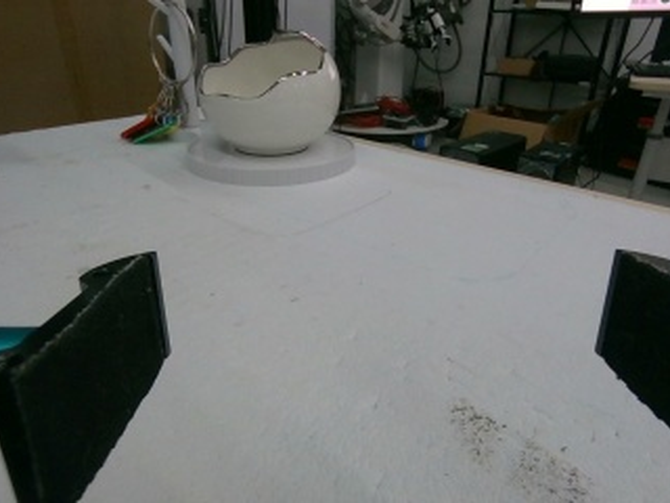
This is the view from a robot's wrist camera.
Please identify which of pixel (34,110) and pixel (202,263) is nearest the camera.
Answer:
pixel (202,263)
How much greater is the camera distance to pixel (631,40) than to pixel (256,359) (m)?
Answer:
2.32
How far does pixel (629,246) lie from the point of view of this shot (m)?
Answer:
0.29
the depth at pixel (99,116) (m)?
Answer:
1.89
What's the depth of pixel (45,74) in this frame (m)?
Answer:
1.74
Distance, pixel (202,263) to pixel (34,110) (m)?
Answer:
1.93
